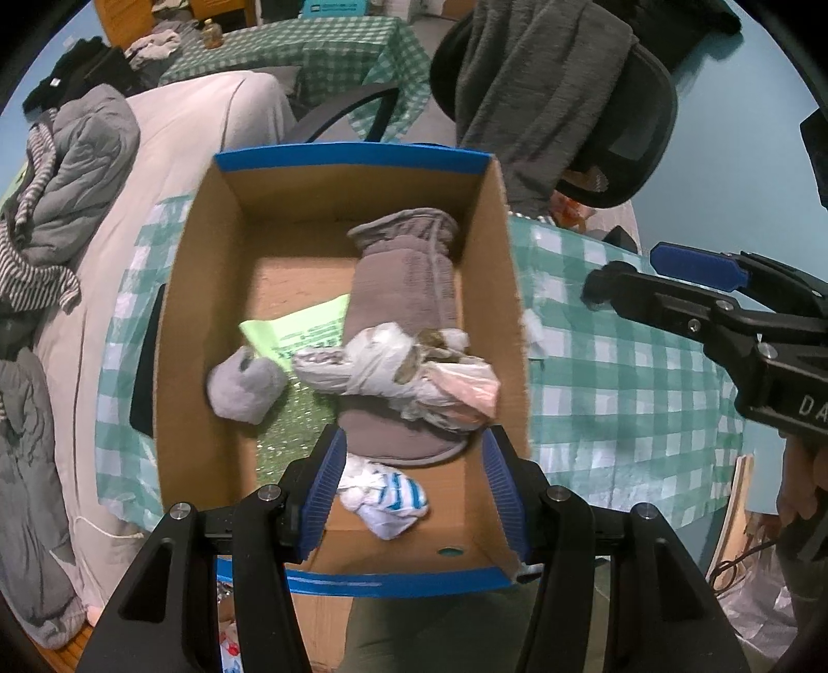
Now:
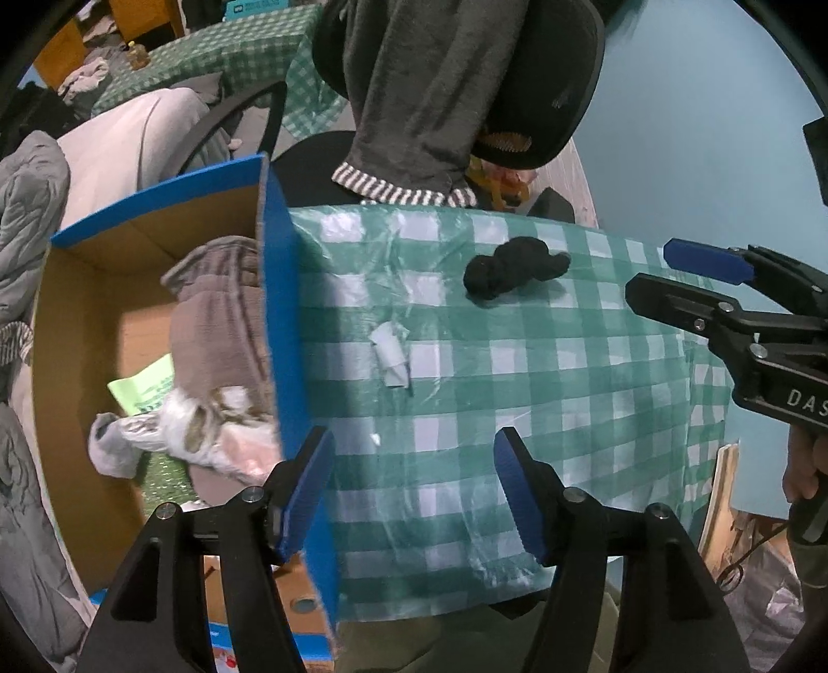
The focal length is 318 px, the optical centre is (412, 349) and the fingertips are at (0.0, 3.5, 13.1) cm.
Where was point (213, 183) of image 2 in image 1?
[426, 159]
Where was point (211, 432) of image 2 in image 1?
[421, 367]
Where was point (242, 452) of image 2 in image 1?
[457, 386]
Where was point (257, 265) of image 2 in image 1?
[449, 239]
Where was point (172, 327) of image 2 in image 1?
[358, 275]
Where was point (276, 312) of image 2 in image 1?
[508, 277]
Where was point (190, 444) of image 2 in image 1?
[400, 376]
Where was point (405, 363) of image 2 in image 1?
[540, 343]
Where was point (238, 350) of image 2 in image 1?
[430, 306]
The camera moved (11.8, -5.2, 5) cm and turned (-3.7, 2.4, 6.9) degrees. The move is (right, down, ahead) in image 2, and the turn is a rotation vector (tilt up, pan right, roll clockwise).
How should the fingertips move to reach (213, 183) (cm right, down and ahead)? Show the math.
Match in image 1: (426, 159)
Lens distortion: too large to triangulate
Depth by eye ~ 15.0 cm
Right of the camera ~ -12.4 cm
Down from the camera ~ -10.4 cm
From the fingertips = (right, down, depth) - fingertips = (-12.4, -10.4, 15.0) - (0.0, 3.5, 13.1) = (-12.4, -13.9, 1.9) cm
If I closed now, would that point be between the fingertips? no
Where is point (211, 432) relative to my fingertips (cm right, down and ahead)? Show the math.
Match in image 1: (421, 367)
Lens distortion: too large to triangulate
Depth by eye ~ 15.9 cm
Right of the camera ~ -12.1 cm
Down from the camera ~ 5.0 cm
From the fingertips = (right, down, depth) - fingertips = (-12.1, 5.0, 15.9) - (0.0, 3.5, 13.1) = (-12.1, 1.5, 2.8) cm
If I closed now, would that point be between the fingertips? no
